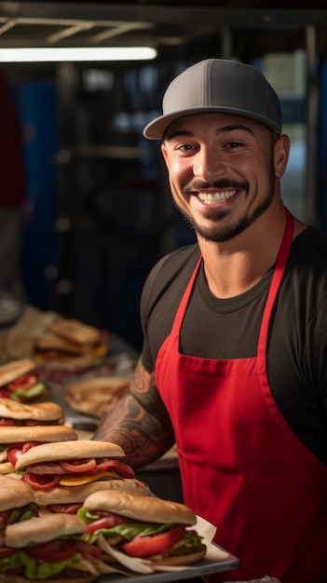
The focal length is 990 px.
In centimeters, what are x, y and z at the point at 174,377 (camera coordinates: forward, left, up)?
(274, -3, -24)

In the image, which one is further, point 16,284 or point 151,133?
point 16,284

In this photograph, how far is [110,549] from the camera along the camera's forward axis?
6.49ft

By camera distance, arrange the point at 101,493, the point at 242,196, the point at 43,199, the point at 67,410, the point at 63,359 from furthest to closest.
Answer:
1. the point at 43,199
2. the point at 63,359
3. the point at 67,410
4. the point at 242,196
5. the point at 101,493

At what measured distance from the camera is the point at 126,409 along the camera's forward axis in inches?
118

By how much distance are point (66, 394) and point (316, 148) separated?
159 cm

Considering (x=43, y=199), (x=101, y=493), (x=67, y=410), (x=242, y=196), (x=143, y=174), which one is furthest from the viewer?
(x=43, y=199)

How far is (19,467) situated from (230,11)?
218cm

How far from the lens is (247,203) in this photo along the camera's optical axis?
2.57m

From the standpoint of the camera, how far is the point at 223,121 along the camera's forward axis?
8.39 feet

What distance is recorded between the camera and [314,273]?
8.35ft

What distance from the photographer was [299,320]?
249 centimetres

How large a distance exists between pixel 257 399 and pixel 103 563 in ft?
2.28

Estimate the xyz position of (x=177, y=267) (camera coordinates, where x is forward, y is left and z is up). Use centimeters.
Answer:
(300, -4, 7)

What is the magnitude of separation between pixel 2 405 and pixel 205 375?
615 mm

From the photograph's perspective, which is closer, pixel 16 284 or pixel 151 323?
pixel 151 323

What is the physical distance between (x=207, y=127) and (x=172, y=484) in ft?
4.27

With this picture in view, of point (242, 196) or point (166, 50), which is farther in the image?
point (166, 50)

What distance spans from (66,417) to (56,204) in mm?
5688

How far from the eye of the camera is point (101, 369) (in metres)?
4.46

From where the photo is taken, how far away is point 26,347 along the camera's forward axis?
4.58m

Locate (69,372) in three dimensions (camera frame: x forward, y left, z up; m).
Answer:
(4.40, 0.42, -0.36)

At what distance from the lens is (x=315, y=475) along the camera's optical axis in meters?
2.51
